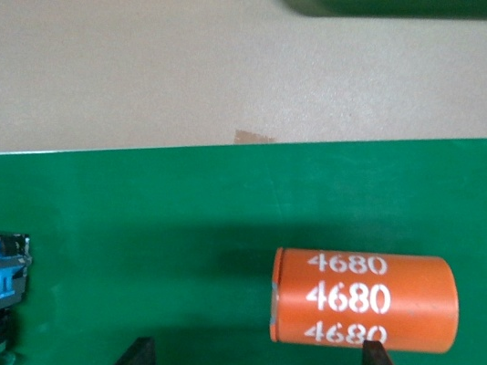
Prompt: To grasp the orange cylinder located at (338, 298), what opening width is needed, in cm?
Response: 3.8 cm

